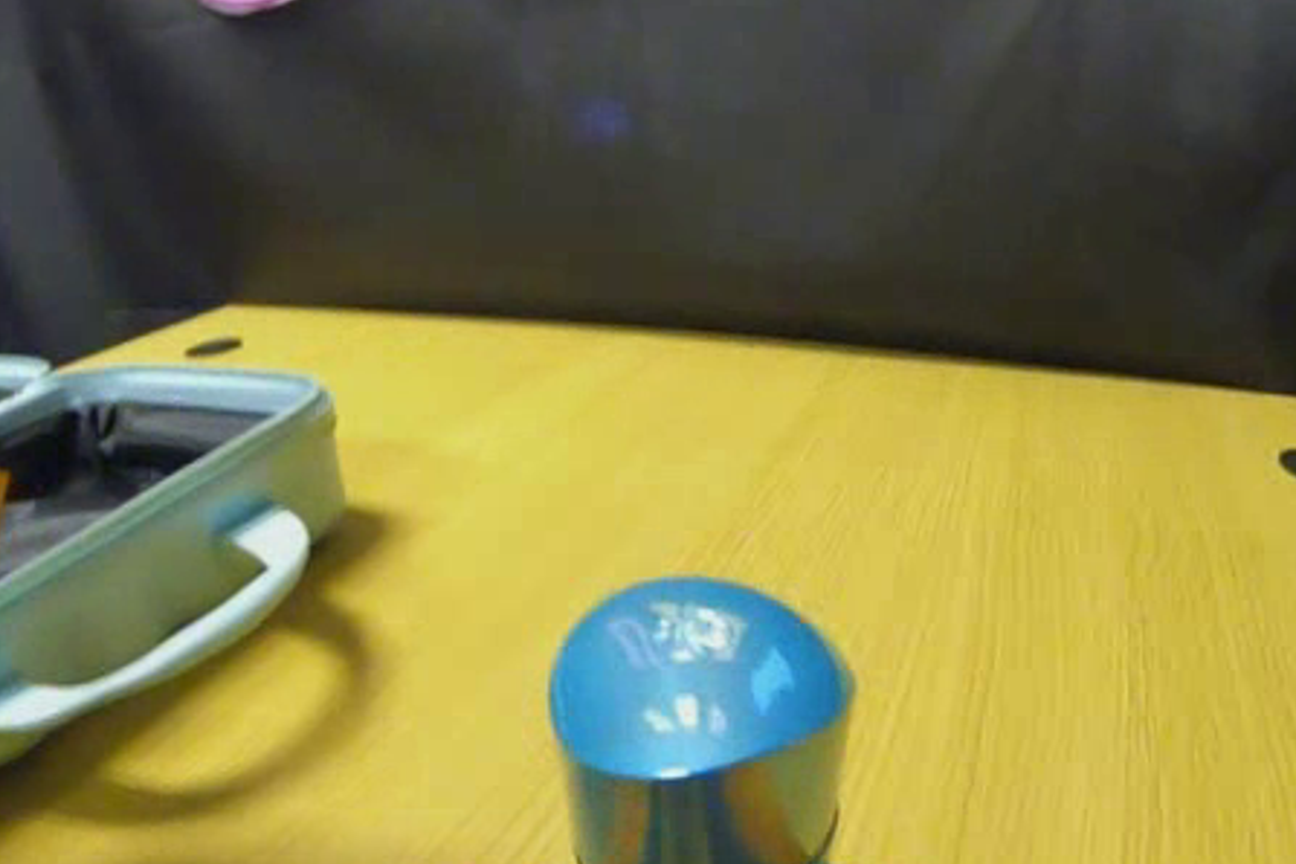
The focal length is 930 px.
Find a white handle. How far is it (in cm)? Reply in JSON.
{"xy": [276, 537], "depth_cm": 34.7}
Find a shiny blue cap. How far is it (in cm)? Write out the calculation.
Position in the image: (700, 682)
Opposite edges: (552, 701), (827, 646)
Size in the image = sqrt((827 - 552)^2 + (701 - 646)^2) = 280 px
Physical size: about 3.2 cm
Depth = focal length * physical size / size in the image = 930 * 3.2 / 280 = 10.6 cm
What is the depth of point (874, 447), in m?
0.525
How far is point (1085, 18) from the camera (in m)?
0.545
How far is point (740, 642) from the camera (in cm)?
10.1
